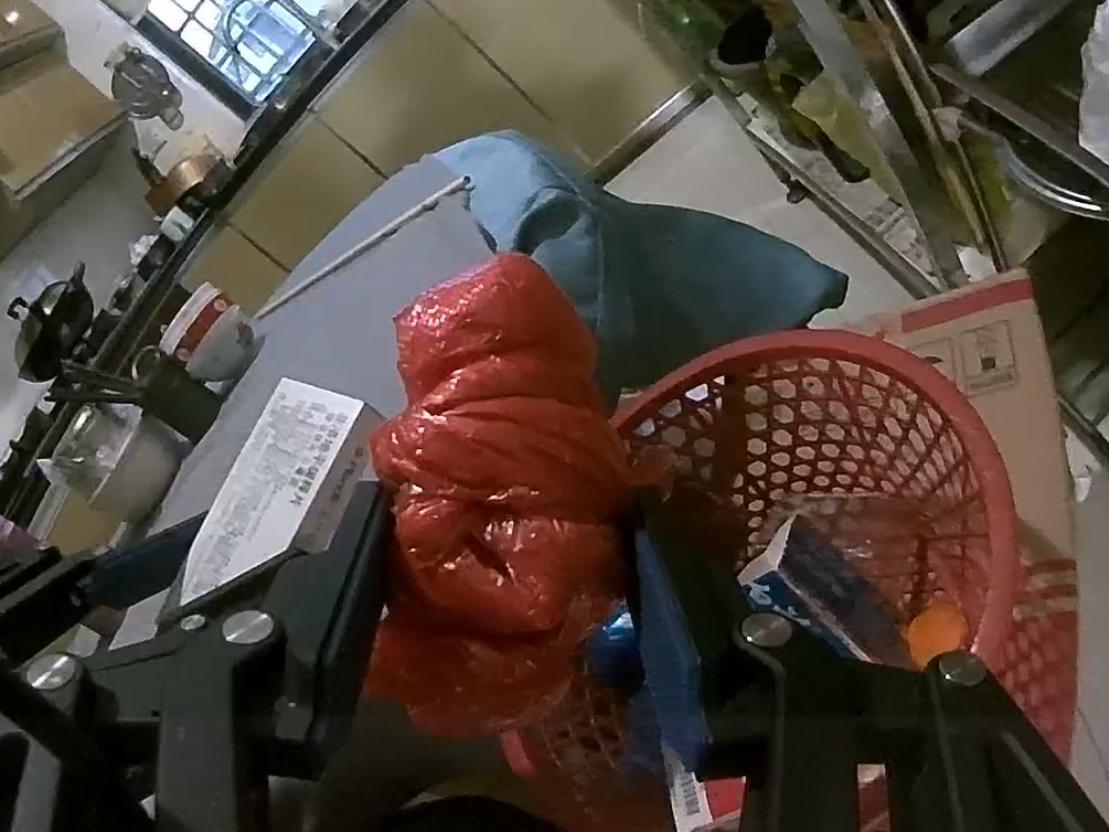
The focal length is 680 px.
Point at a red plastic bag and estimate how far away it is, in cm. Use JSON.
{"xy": [501, 460], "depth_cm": 10.3}
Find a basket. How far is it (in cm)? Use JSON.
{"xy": [845, 430], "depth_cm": 30.1}
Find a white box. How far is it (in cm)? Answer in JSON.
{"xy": [299, 466], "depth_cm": 20.5}
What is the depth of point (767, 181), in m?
1.29
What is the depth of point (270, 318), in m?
0.95
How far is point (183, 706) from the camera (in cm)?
5.7
